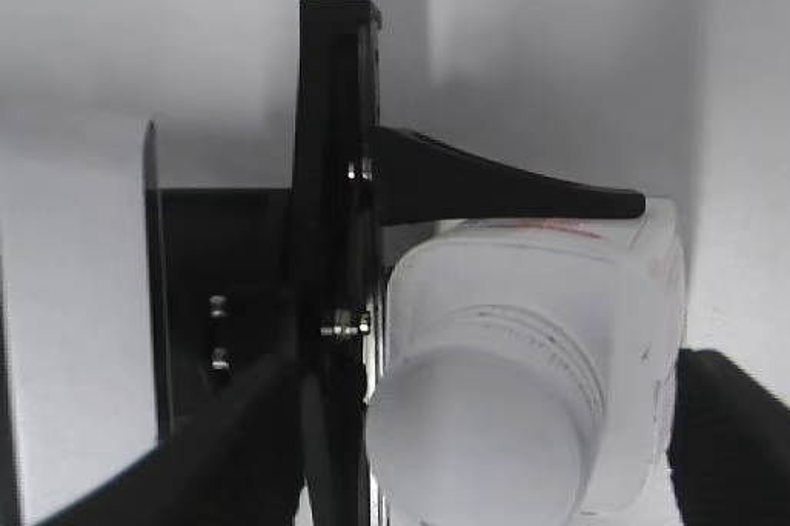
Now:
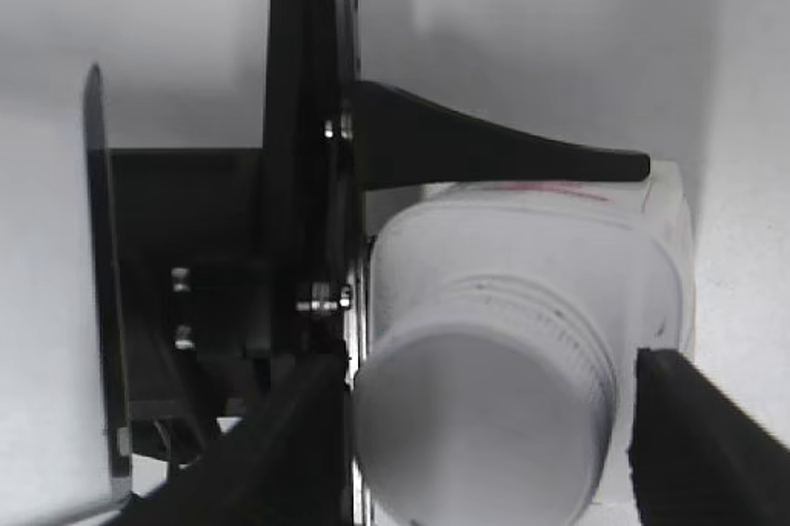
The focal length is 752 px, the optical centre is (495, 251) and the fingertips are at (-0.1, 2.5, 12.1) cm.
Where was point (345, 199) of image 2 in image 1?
[364, 233]
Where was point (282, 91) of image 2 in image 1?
[309, 136]
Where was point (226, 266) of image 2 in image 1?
[258, 294]
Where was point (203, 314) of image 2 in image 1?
[236, 337]
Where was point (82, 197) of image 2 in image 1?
[140, 233]
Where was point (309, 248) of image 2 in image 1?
[332, 277]
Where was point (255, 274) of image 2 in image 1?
[284, 301]
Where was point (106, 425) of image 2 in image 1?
[157, 436]
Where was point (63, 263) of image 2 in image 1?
[122, 293]
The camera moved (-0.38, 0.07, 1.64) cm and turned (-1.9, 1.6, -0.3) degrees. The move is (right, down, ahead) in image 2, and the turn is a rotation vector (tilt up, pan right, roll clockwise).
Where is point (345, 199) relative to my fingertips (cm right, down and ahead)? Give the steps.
In image 1: (364, 233)
Lens distortion: small
Without the rotation = (364, 233) rotated by (1.9, -1.6, 0.3) degrees = (342, 207)
Disparity in y = 207 - 199 = 8 px, too small to triangulate
Estimated depth ≈ 17.7 cm
Right of the camera = (x - centre x) × depth / focal length = (345 - 495) × 17.7 / 752 = -3.5 cm
Down from the camera = (y - centre y) × depth / focal length = (199 - 251) × 17.7 / 752 = -1.2 cm
From the fingertips = (right, down, depth) - fingertips = (-3.5, -1.2, 17.7) - (-0.1, 2.5, 12.1) = (-3.4, -3.7, 5.6) cm
Would the fingertips close on that exact spot? no
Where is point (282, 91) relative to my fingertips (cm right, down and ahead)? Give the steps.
In image 1: (309, 136)
Lens distortion: small
Without the rotation = (309, 136) rotated by (1.9, -1.6, 0.3) degrees = (286, 108)
Disparity in y = 108 - 91 = 17 px
Pixels from centre = 108 - 251 = -143 px
Depth = (focal length × move down - pixels from centre × move ahead) / disparity = (752 × 0.07 - (-143) × 1.64) / 17 = (52.64 - (-234.52)) / 17 = 287.16 / 17 = 16.9 cm
Right of the camera = (x - centre x) × depth / focal length = (282 - 495) × 16.9 / 752 = -4.8 cm
Down from the camera = (y - centre y) × depth / focal length = (91 - 251) × 16.9 / 752 = -3.6 cm
From the fingertips = (right, down, depth) - fingertips = (-4.8, -3.6, 16.9) - (-0.1, 2.5, 12.1) = (-4.7, -6.1, 4.8) cm
Would the fingertips close on that exact spot? no
